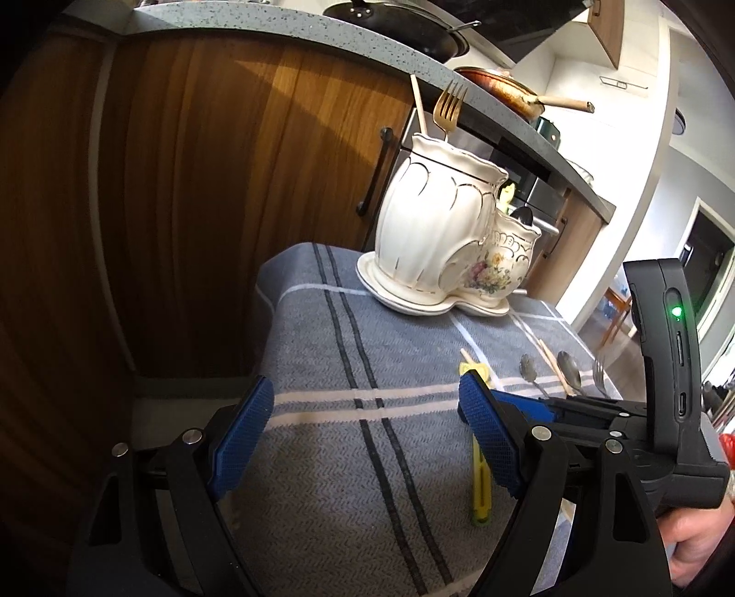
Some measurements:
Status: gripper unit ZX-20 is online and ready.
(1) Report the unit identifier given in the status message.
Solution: ZX-20
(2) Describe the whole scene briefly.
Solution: A gripper with blue pads is held over a surface covered with a grey striped cloth in a kitchen. A white ceramic utensil holder stands on the cloth, with a yellow object and several metal utensils lying nearby. Behind it are wooden cabinets and a speckled counter with pans on it.
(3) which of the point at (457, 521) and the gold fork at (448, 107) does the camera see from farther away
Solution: the gold fork at (448, 107)
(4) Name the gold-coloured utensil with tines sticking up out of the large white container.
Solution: A fork
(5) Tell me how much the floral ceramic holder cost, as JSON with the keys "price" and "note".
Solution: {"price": null, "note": "The price can't be told from the photo."}
